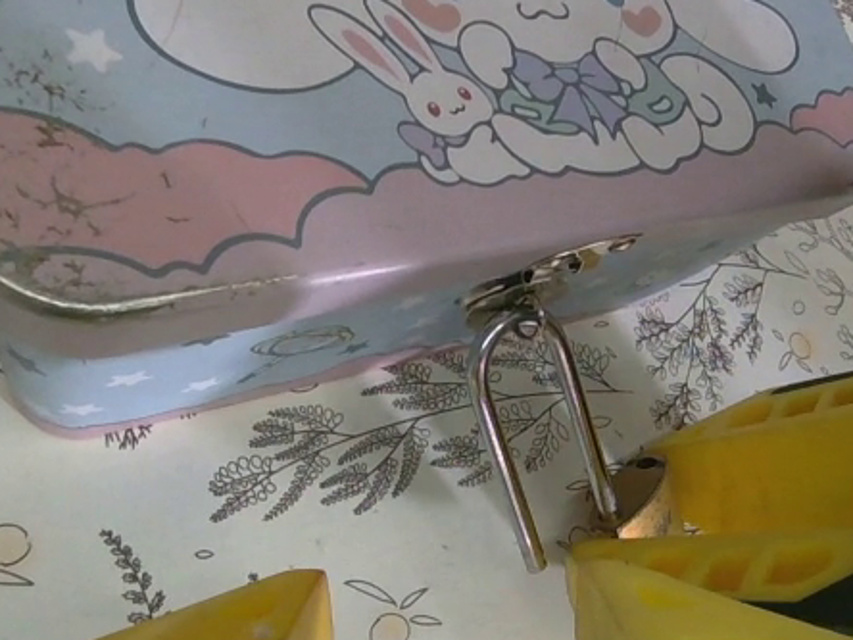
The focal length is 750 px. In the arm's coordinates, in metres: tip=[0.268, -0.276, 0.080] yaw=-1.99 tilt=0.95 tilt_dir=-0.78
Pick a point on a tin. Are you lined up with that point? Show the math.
Tin: at (252, 116)
Spot straight below the gripper: (309, 623)
Gap right in the image ≈ -0.033 m
Gap up in the image ≈ 0.055 m
Image right, in the arm's axes = (cos(yaw), sin(yaw)) = (cos(-1.99), sin(-1.99)) = (-0.407, -0.913)
Image up, in the arm's axes = (-sin(yaw), cos(yaw)) = (0.913, -0.407)
Move = gap right * image right + gap up * image up = -0.033 * (-0.407, -0.913) + 0.055 * (0.913, -0.407) = (0.064, 0.008) m
New position = tip + move = (0.268, -0.276) + (0.064, 0.008) = (0.332, -0.268) m
Distance to move = sqrt(0.064^2 + 0.008^2) = 0.064 m
Lined up (within 0.02 m)? 0.064 >= 0.02, so no
